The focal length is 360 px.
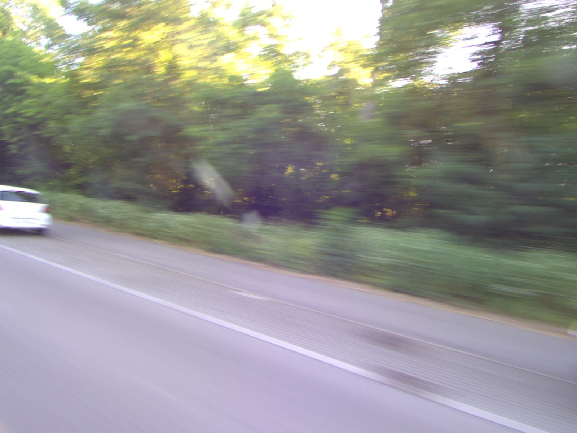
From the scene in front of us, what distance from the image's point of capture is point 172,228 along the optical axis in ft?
43.5

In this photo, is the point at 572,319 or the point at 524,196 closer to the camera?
the point at 572,319

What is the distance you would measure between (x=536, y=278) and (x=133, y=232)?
13.2 meters

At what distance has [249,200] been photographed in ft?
89.0

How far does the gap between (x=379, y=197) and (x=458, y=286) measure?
14083 millimetres

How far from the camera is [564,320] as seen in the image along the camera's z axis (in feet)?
22.6

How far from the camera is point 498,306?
299 inches

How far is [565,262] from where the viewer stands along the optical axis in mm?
6754

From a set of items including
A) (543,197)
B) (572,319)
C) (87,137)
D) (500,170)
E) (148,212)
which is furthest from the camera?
(148,212)

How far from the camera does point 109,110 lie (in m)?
12.3

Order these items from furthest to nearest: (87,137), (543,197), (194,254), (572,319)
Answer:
(87,137)
(194,254)
(543,197)
(572,319)

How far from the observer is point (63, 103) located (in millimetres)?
14376

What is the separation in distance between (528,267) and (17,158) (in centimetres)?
2697

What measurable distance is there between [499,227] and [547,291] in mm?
2197

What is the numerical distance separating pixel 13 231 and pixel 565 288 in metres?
16.1

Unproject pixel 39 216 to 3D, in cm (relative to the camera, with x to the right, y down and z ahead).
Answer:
(-787, 1, 1136)

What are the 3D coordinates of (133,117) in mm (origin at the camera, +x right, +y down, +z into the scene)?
(-6074, -3736, 14135)

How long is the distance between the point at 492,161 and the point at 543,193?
2361 mm

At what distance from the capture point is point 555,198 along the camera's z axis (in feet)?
26.0

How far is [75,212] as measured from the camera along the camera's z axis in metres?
16.7

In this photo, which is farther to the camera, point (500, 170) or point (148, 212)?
point (148, 212)

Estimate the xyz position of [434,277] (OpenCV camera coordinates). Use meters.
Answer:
(3.36, 1.36, 8.15)

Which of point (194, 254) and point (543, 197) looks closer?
point (543, 197)
